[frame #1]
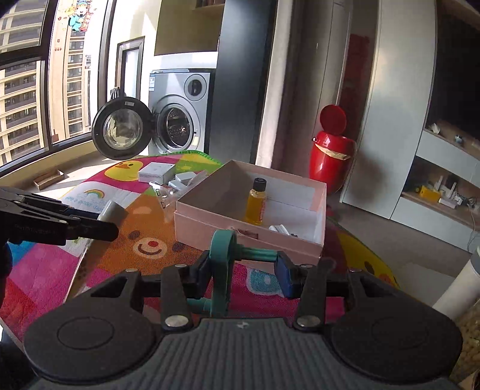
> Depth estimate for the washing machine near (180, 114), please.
1.53 meters
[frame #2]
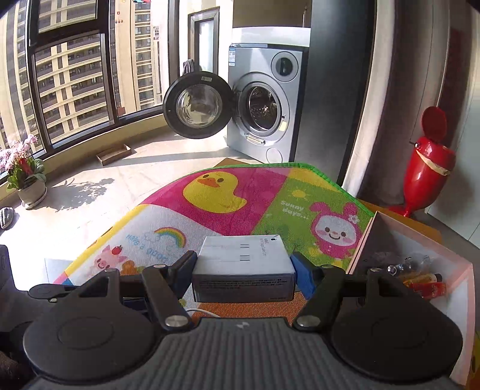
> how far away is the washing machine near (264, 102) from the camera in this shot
1.40 meters
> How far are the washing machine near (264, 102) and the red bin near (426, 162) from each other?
1.07 meters
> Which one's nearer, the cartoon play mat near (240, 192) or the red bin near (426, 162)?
the cartoon play mat
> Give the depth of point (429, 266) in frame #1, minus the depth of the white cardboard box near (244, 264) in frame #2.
0.96 meters
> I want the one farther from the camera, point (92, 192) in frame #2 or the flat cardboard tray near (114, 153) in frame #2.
the flat cardboard tray near (114, 153) in frame #2
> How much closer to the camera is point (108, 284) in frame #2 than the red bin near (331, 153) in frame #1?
1.07 meters
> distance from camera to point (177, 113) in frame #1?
1.55 meters
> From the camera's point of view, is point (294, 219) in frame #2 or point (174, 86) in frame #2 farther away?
point (174, 86) in frame #2
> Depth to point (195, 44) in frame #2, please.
1.59 meters
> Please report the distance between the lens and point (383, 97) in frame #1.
1.20 meters
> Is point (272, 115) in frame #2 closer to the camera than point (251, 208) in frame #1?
no
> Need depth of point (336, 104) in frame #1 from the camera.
1.30 meters
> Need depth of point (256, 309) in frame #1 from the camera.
0.24 meters
